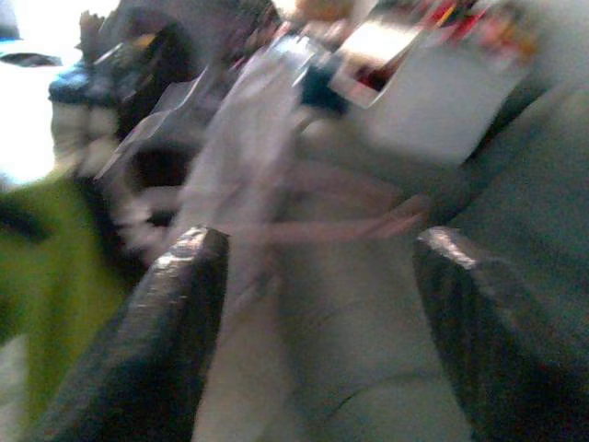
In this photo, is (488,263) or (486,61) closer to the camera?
(488,263)

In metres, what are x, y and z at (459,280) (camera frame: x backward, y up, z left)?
(-0.077, -0.013, -0.034)

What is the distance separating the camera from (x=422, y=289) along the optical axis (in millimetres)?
94

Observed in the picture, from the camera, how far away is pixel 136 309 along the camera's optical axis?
6.4 cm

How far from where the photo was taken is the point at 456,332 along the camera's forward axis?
7.7cm

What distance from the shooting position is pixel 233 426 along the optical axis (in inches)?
33.22

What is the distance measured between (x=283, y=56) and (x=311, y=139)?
0.220 metres

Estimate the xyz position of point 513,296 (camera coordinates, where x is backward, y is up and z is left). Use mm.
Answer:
(-67, -14, -40)

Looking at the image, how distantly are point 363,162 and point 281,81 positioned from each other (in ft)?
0.958

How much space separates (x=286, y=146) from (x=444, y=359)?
0.946 meters

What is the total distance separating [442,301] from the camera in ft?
0.273

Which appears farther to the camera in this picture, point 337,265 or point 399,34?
point 399,34

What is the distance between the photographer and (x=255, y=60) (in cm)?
76.9

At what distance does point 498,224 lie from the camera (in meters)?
0.919

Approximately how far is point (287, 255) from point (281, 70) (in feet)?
1.476

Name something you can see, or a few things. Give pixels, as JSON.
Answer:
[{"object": "pink hanger", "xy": [331, 226]}]

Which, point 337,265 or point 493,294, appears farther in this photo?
point 337,265

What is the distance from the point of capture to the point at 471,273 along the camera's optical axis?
74 mm
